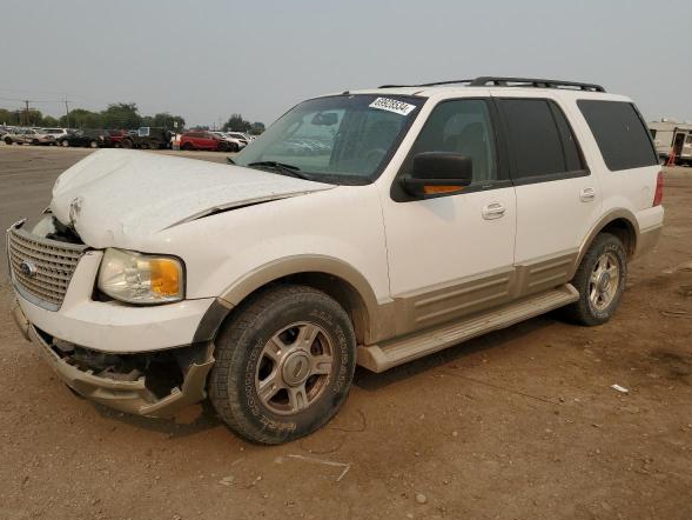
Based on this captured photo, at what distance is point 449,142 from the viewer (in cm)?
351

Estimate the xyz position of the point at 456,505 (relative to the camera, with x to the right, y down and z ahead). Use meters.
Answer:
(0.49, 1.09, 2.52)

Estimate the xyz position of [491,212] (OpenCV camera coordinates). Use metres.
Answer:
(0.92, -0.30, 3.56)

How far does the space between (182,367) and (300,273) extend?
750mm

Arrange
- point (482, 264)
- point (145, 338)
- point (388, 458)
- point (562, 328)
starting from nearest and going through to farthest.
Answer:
point (145, 338)
point (388, 458)
point (482, 264)
point (562, 328)

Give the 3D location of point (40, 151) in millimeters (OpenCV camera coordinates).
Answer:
(-17926, -6378, 32761)

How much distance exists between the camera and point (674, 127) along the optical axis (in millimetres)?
40428

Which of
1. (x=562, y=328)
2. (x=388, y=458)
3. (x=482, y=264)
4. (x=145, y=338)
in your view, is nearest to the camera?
(x=145, y=338)

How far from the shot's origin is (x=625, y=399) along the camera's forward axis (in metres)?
3.56

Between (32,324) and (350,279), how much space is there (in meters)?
1.65

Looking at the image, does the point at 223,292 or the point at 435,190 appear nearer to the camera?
the point at 223,292

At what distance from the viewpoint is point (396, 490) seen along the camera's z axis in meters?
2.61

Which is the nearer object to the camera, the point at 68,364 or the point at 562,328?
the point at 68,364

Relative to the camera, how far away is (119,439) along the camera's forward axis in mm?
2959

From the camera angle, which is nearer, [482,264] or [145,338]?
[145,338]

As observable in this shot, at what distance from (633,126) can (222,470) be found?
4.43 meters

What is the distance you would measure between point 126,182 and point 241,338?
1.08 m

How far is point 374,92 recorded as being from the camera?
3.77 m

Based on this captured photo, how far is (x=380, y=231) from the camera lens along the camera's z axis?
3042mm

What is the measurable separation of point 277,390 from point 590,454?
1647 mm

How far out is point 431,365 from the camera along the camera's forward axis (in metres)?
3.96

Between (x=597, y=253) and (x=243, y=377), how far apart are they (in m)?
3.20

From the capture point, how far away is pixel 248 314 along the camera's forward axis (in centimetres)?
269
